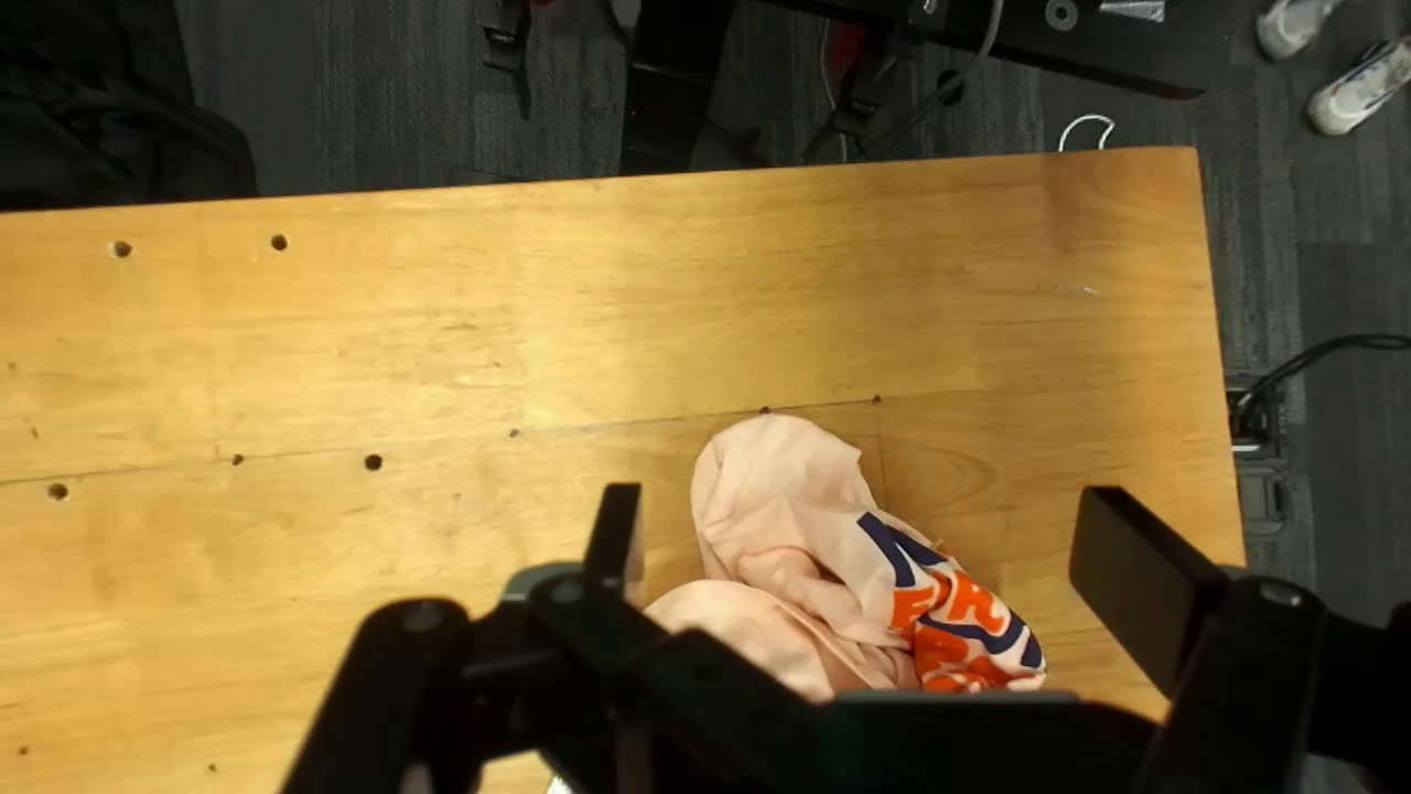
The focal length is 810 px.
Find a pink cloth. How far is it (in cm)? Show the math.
Position in the image: (835, 599)
Opposite edges: (691, 501), (1043, 677)
Span in the image = sqrt((1043 - 691)^2 + (677 - 501)^2) = 394 px
Physical span: about 20.1 cm
Depth = focal length * physical span / span in the image = 810 * 20.1 / 394 = 41.3 cm
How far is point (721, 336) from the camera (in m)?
0.476
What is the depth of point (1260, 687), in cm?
8.9
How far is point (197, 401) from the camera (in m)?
0.439
